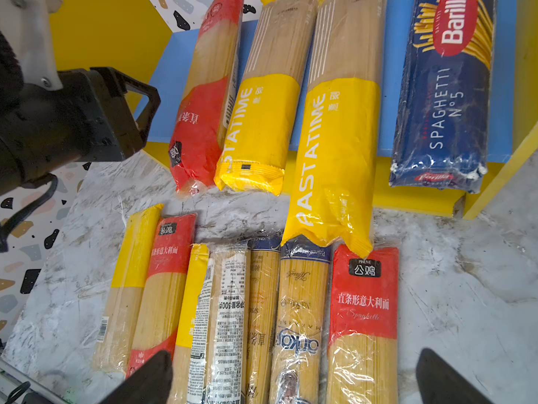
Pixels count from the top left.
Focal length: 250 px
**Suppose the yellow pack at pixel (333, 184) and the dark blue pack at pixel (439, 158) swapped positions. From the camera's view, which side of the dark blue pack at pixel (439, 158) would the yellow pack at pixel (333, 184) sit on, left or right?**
Right

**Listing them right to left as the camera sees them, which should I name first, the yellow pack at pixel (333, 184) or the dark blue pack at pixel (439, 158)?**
The dark blue pack

